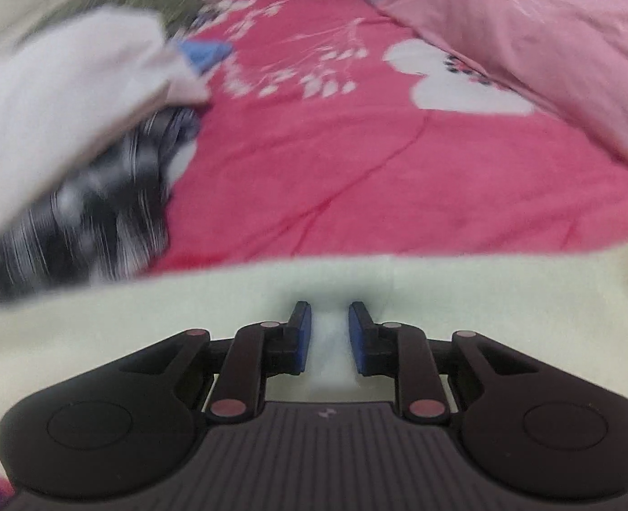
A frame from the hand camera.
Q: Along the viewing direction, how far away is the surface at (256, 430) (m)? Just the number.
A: 0.053
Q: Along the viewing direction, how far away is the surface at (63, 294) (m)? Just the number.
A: 0.178
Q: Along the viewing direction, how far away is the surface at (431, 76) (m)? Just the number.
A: 0.253
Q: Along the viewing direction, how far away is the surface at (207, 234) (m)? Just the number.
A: 0.207
